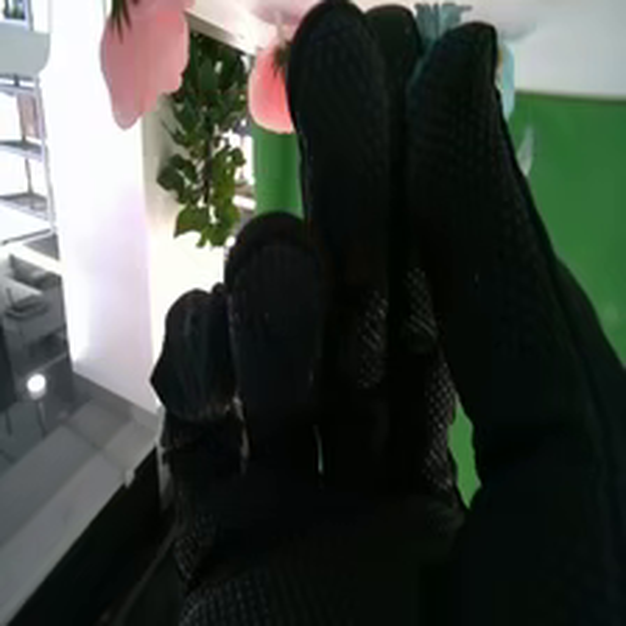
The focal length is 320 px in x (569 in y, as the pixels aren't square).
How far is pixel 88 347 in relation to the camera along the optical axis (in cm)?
332.2

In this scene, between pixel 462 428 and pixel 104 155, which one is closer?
pixel 462 428

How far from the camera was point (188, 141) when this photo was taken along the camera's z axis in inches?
117.48

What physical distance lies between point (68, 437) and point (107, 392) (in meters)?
0.45

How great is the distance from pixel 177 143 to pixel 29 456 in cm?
209.8

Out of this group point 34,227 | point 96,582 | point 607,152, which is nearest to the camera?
point 607,152

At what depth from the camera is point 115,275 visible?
3072mm

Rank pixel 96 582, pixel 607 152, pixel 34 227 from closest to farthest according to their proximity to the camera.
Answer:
pixel 607 152 → pixel 96 582 → pixel 34 227

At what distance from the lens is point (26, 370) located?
358.1 centimetres

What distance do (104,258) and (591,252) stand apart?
360.7cm

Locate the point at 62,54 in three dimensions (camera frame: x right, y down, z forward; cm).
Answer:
(-226.1, -128.8, 279.6)

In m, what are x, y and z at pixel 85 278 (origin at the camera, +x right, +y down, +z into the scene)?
(-2.339, -0.186, 3.173)

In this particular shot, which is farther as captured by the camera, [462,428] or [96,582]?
[96,582]

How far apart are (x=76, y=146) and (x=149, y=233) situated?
32.72 inches

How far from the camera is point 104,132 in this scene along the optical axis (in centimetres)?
282.8

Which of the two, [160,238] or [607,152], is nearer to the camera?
[607,152]

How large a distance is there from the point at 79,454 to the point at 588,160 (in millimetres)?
3791

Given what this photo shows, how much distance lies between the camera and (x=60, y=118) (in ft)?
9.59

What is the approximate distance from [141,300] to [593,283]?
329.6cm

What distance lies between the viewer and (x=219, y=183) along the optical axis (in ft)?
10.37

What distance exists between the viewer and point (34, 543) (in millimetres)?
2381

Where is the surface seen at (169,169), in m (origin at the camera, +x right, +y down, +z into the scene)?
(-1.397, -0.758, 2.988)

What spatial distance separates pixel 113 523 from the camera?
9.092 ft
